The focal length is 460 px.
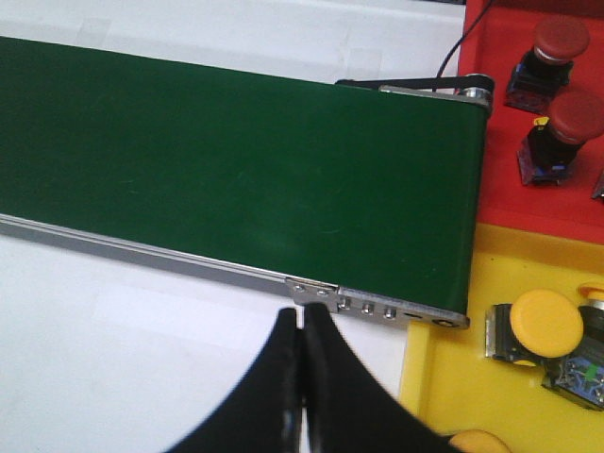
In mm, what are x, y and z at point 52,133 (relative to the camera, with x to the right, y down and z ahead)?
(-190, -62, 350)

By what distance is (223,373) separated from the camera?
34.2 centimetres

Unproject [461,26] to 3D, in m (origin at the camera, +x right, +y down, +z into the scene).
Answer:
(0.148, -0.179, 0.440)

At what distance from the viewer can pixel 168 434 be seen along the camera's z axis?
32.9 cm

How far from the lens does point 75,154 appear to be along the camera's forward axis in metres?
0.341

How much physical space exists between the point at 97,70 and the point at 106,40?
13.9cm

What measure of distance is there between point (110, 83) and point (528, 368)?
1.216 ft

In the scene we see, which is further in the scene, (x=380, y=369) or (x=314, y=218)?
(x=380, y=369)

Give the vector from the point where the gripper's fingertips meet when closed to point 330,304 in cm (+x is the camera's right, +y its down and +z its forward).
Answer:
(1.7, 3.0, 20.6)

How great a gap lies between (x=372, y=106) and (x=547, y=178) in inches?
5.73

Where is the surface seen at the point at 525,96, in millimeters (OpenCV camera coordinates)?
(179, -97, 379)

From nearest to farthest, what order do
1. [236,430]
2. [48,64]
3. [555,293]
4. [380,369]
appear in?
[236,430] < [555,293] < [380,369] < [48,64]

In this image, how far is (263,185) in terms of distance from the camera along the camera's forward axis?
0.317 m

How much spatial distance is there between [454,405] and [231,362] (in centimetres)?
16.0

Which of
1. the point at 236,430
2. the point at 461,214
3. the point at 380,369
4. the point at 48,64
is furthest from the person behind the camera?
the point at 48,64

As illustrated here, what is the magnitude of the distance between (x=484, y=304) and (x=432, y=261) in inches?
3.25

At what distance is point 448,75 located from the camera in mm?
410

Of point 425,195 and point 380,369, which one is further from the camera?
point 380,369

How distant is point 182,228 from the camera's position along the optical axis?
1.019 feet

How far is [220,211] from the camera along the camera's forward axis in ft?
1.026

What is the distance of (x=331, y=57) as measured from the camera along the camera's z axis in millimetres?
442

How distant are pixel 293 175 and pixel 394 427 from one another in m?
0.260

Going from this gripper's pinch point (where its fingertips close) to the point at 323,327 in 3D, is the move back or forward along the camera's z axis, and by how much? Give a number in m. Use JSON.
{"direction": "back", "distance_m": 0.019}

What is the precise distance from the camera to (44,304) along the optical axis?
0.373 meters

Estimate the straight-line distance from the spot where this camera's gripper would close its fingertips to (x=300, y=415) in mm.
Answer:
32

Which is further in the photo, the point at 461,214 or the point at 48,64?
the point at 48,64

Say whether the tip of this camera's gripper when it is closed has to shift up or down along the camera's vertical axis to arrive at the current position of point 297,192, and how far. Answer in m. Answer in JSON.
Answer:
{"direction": "up", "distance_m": 0.048}
